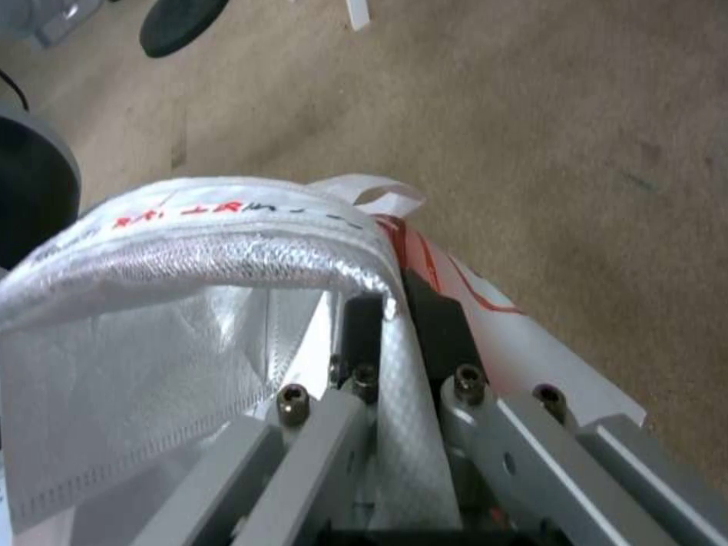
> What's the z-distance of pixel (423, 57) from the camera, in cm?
It's about 89.5 centimeters away.
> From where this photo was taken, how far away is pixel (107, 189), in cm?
The depth is 109.5 centimeters.
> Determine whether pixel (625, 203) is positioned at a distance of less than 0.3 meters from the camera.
No
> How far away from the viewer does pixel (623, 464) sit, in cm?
Maybe 7.2 centimeters.
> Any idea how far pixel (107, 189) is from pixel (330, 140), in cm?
It comes to 71.8 centimeters.
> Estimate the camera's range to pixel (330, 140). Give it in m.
Its depth is about 0.872 meters.
